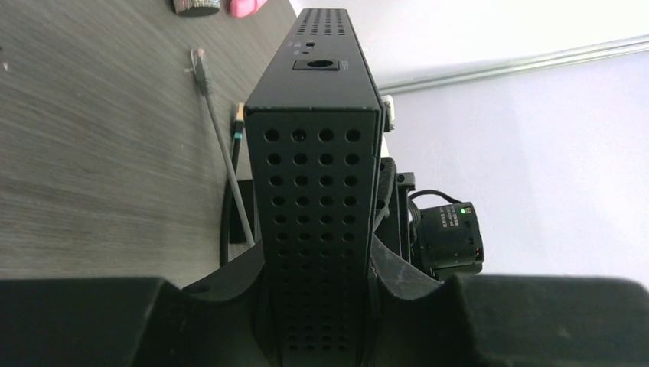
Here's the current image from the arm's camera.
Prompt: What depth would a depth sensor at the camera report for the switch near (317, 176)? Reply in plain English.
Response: The depth at the switch near (317, 176) is 7.1 centimetres.

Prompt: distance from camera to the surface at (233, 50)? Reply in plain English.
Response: The depth at the surface at (233, 50) is 40.1 centimetres.

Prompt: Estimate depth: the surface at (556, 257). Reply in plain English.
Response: From the viewpoint of this photo, the surface at (556, 257) is 79.8 centimetres away.

